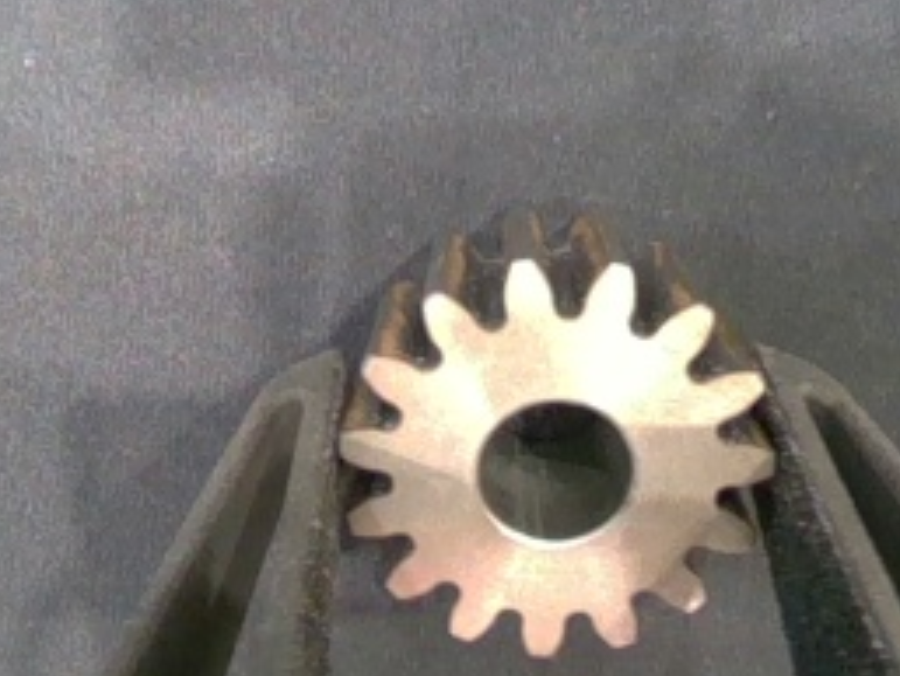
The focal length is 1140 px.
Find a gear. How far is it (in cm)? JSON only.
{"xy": [527, 471], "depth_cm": 12.2}
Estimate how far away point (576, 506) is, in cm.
11.7
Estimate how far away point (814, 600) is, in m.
0.10
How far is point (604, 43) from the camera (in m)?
0.12
